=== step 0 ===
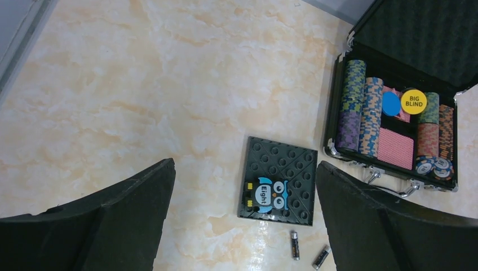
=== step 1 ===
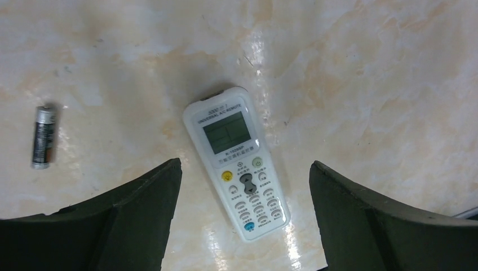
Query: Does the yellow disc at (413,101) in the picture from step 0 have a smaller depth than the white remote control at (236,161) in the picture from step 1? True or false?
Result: False
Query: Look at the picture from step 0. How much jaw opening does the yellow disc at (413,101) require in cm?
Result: 5.1 centimetres
